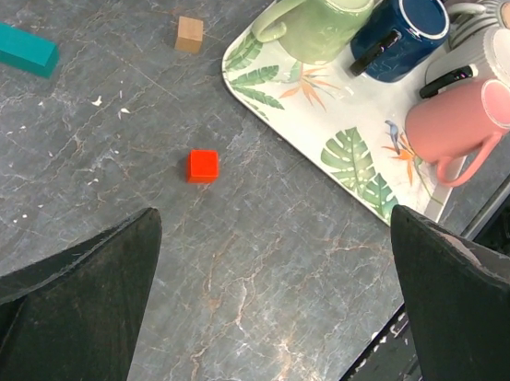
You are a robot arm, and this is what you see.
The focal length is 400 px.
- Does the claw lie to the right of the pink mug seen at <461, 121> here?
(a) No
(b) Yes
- a
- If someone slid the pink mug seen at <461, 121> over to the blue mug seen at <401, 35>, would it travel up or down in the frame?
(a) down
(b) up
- b
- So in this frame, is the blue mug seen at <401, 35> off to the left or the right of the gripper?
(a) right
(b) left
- a
